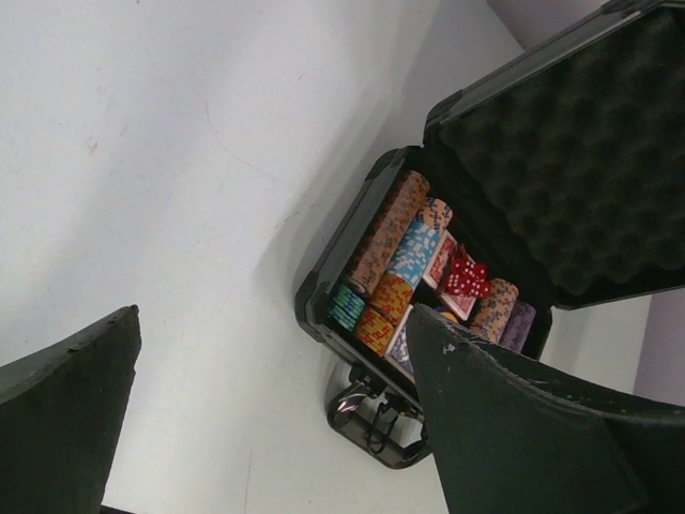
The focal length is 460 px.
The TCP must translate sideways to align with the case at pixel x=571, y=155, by 28.4 centimetres to the right.
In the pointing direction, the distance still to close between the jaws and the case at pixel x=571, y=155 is 27.4 centimetres.
